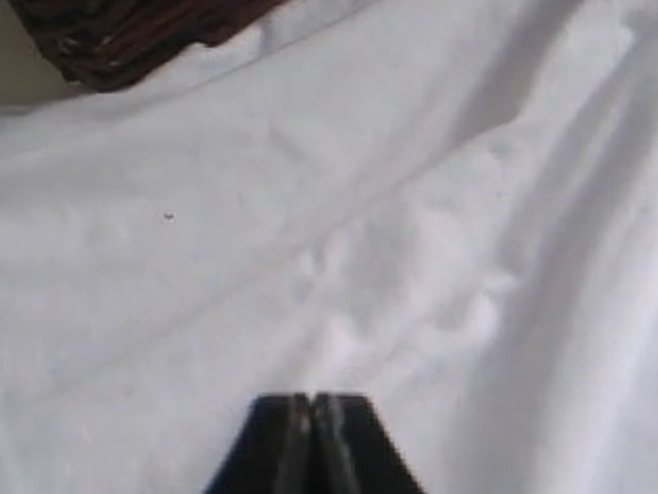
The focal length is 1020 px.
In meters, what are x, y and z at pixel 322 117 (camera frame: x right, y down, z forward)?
(-0.002, -0.046, 0.357)

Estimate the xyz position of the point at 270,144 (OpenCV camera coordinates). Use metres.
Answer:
(-0.020, -0.036, 0.355)

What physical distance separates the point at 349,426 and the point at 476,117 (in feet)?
0.85

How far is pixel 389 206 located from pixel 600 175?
0.07m

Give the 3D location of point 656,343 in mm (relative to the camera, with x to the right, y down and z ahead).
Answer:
(97, 28, 307)

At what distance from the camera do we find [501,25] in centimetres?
37.2

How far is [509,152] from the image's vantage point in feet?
1.12

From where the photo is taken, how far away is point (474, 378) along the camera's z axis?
309 mm

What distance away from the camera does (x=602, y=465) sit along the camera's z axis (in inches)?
11.60

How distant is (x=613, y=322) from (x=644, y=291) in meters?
0.01

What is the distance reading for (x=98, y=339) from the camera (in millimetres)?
328

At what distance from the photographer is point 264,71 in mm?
368

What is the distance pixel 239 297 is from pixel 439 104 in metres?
0.10

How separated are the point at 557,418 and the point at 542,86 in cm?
11.7

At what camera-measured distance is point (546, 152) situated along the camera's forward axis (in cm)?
33.9

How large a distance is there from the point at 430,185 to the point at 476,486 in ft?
0.32

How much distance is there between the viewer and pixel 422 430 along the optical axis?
0.30m

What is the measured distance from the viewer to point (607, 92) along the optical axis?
0.35 meters
